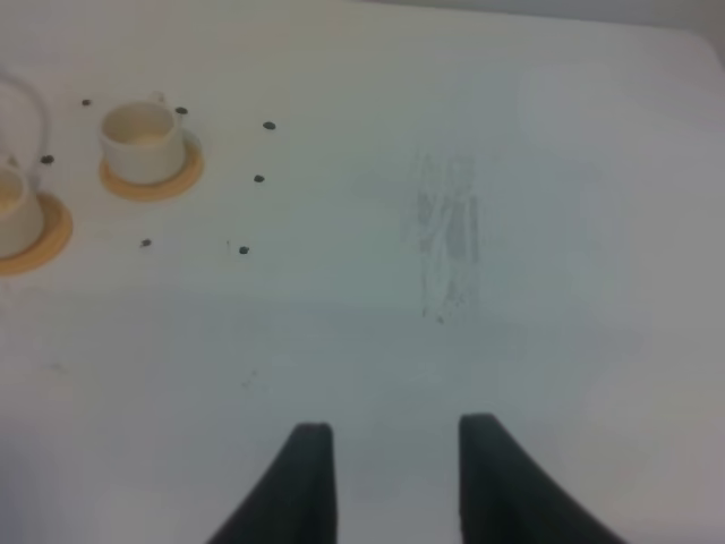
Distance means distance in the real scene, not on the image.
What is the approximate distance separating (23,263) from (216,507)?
0.648 ft

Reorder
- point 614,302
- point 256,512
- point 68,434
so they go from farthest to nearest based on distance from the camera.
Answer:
point 614,302, point 68,434, point 256,512

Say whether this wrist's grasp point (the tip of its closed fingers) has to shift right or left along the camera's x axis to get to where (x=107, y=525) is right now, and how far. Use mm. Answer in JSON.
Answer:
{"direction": "left", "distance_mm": 123}

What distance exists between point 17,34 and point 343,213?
1.107 ft

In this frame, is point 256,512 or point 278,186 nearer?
point 256,512

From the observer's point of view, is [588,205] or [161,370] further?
[588,205]

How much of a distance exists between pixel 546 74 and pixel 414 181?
0.583 ft

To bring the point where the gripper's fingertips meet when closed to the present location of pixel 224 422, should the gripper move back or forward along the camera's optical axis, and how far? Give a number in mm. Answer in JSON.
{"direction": "forward", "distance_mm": 239}

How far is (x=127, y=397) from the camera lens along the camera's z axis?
366 mm

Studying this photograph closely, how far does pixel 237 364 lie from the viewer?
0.381 meters

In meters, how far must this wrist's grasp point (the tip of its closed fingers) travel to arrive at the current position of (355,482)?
0.233

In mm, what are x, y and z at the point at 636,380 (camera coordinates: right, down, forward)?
(155, 58, 386)

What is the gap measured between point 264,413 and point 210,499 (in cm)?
5.1

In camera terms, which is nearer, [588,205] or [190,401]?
[190,401]

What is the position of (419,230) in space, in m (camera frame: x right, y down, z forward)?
(0.040, -0.031, 0.452)

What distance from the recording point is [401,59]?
0.576m

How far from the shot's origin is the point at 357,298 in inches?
16.29

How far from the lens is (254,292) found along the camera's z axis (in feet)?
1.357

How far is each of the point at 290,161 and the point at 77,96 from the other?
0.582 ft

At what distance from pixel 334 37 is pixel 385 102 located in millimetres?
98

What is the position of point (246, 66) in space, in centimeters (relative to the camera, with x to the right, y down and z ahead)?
(-9.3, -17.2, 56.0)

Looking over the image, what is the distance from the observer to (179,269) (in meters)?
0.422

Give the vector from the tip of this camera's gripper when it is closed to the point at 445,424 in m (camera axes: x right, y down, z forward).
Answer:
(0.041, 0.048, 0.243)

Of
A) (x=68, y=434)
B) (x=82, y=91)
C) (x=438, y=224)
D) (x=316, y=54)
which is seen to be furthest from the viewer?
(x=316, y=54)

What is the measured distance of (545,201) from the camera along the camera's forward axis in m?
0.475

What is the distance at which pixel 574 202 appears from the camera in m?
0.475

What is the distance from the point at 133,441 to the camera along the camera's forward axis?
13.78 inches
